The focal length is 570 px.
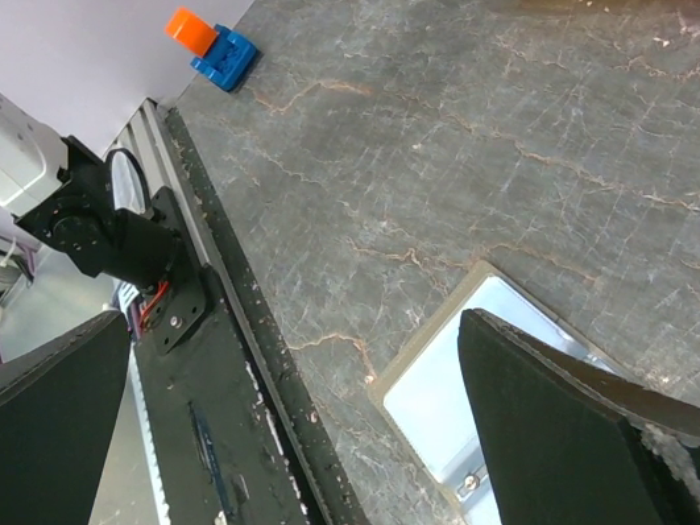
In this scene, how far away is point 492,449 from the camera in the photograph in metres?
0.128

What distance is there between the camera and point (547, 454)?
101 mm

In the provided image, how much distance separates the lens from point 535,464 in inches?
4.15

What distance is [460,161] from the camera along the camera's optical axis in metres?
0.368

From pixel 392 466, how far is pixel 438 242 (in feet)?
0.439

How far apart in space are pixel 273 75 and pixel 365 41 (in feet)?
0.386

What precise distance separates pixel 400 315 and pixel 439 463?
94mm

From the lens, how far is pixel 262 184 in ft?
1.635

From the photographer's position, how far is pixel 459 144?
1.226 ft

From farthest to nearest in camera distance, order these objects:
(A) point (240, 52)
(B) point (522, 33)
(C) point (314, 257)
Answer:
(A) point (240, 52), (C) point (314, 257), (B) point (522, 33)

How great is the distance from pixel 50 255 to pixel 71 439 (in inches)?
29.41

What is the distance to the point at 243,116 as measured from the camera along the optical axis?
0.565 meters

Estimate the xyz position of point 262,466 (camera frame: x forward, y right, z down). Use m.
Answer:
(0.374, -0.058, 0.135)

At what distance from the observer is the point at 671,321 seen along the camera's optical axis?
261mm

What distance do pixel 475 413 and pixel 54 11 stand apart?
70.0 cm

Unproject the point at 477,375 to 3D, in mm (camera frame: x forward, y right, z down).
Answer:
(137, 30, 26)

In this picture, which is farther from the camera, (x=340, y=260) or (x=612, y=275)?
(x=340, y=260)

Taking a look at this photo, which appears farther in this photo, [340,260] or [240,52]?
[240,52]

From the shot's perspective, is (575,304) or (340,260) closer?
(575,304)

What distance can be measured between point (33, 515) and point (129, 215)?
1.412ft

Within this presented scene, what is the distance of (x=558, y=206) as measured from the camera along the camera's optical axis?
315 millimetres

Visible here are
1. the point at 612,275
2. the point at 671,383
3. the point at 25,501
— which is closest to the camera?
the point at 25,501

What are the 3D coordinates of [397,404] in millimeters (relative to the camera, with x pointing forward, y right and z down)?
(317, 25, 78)
